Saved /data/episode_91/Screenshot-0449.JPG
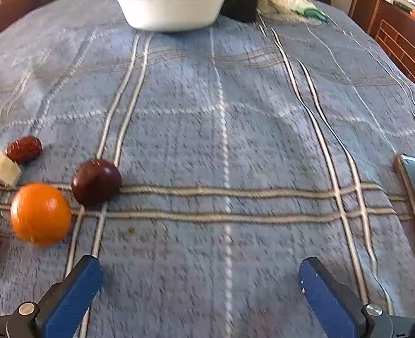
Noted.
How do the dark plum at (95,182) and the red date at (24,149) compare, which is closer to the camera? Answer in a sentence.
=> Out of the dark plum at (95,182) and the red date at (24,149), closest to the camera is the dark plum.
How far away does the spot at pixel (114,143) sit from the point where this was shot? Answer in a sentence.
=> Judging by eye, the spot at pixel (114,143) is 15.4 centimetres from the camera.
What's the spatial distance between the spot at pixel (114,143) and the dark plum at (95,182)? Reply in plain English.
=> Straight-line distance, the spot at pixel (114,143) to the dark plum at (95,182): 4.7 centimetres.
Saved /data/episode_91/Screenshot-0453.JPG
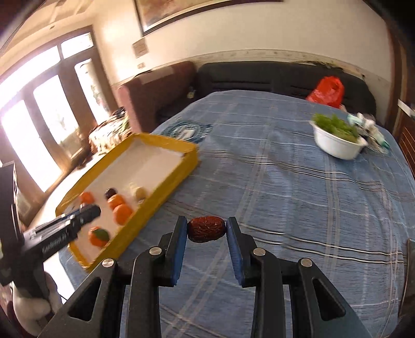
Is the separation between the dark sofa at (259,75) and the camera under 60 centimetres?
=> no
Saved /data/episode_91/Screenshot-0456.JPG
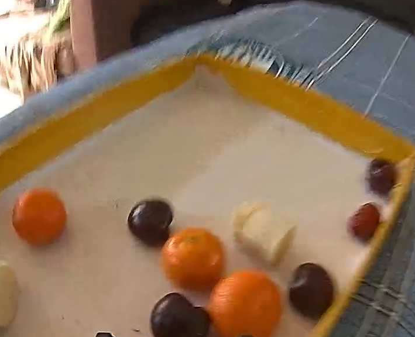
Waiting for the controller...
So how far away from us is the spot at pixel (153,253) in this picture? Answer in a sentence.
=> Relative to the camera, the spot at pixel (153,253) sits at a depth of 21.4 centimetres.
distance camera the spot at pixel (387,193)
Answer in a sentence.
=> The range from the camera to the spot at pixel (387,193) is 25.7 centimetres.
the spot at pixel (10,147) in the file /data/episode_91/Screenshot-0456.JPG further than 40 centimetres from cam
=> no
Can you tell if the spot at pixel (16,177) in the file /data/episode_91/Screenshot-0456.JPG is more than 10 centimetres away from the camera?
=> yes
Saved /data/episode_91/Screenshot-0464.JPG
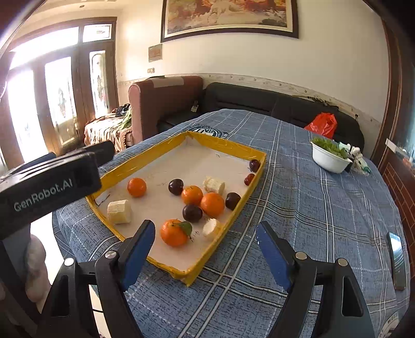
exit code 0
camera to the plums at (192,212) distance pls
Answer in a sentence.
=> The picture puts the plums at (192,212) at a depth of 23.1 centimetres.
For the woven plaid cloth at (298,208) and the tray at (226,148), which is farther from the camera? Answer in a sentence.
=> Of the woven plaid cloth at (298,208) and the tray at (226,148), the one with the larger depth is the tray.
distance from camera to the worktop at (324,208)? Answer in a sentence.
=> From the viewpoint of this photo, the worktop at (324,208) is 26.4 centimetres away.
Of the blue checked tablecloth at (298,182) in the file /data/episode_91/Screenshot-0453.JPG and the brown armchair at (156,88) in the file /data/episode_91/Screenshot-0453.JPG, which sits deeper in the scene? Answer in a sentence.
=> Ranking the blue checked tablecloth at (298,182) in the file /data/episode_91/Screenshot-0453.JPG and the brown armchair at (156,88) in the file /data/episode_91/Screenshot-0453.JPG by depth, the farther comes out as the brown armchair.
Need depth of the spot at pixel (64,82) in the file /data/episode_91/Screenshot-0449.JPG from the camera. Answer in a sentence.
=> Seen from the camera, the spot at pixel (64,82) in the file /data/episode_91/Screenshot-0449.JPG lies at a depth of 20.3 centimetres.
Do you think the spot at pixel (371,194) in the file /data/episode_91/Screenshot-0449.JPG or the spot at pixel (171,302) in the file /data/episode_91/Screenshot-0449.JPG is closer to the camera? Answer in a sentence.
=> Between the spot at pixel (171,302) in the file /data/episode_91/Screenshot-0449.JPG and the spot at pixel (371,194) in the file /data/episode_91/Screenshot-0449.JPG, the nearer to the camera turns out to be the spot at pixel (171,302) in the file /data/episode_91/Screenshot-0449.JPG.
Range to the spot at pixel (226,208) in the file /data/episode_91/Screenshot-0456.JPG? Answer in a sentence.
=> The estimated depth of the spot at pixel (226,208) in the file /data/episode_91/Screenshot-0456.JPG from the camera is 24.7 centimetres.
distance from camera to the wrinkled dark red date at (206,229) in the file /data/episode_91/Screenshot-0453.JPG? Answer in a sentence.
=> Relative to the camera, the wrinkled dark red date at (206,229) in the file /data/episode_91/Screenshot-0453.JPG sits at a depth of 11.6 centimetres.
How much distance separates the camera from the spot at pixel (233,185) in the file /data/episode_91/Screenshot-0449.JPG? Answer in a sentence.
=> Measured from the camera, the spot at pixel (233,185) in the file /data/episode_91/Screenshot-0449.JPG is 13.6 centimetres away.
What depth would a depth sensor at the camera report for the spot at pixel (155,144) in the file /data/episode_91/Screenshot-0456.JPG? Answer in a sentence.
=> The spot at pixel (155,144) in the file /data/episode_91/Screenshot-0456.JPG appears at a camera distance of 29.7 centimetres.
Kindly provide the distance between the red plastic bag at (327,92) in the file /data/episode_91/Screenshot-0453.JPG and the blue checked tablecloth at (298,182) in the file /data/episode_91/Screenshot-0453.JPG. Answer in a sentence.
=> The red plastic bag at (327,92) in the file /data/episode_91/Screenshot-0453.JPG and the blue checked tablecloth at (298,182) in the file /data/episode_91/Screenshot-0453.JPG are 92.4 centimetres apart.
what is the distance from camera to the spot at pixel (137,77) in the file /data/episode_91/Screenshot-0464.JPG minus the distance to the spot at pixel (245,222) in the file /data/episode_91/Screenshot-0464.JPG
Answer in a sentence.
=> The front-to-back separation from the spot at pixel (245,222) in the file /data/episode_91/Screenshot-0464.JPG back to the spot at pixel (137,77) in the file /data/episode_91/Screenshot-0464.JPG is 204.3 centimetres.
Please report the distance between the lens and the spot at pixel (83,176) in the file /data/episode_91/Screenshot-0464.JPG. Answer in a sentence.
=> The distance from the camera to the spot at pixel (83,176) in the file /data/episode_91/Screenshot-0464.JPG is 6.8 centimetres.
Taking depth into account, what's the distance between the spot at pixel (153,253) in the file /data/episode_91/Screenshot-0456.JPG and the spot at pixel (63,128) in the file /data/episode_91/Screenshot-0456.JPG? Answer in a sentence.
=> A straight line from the spot at pixel (153,253) in the file /data/episode_91/Screenshot-0456.JPG to the spot at pixel (63,128) in the file /data/episode_91/Screenshot-0456.JPG would be 12.8 centimetres long.
